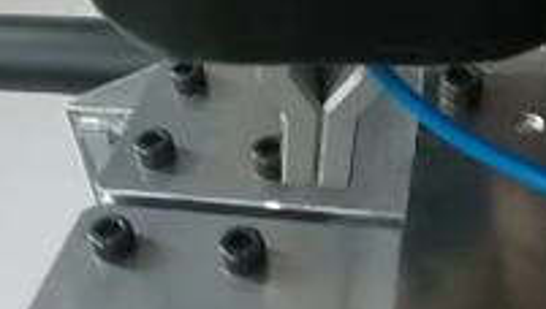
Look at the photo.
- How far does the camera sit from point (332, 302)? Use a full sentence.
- The depth of point (332, 302) is 166 millimetres.
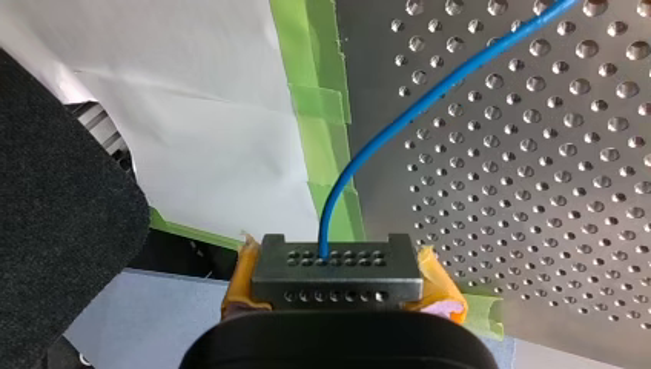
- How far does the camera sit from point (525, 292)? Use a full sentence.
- The depth of point (525, 292) is 358 millimetres.
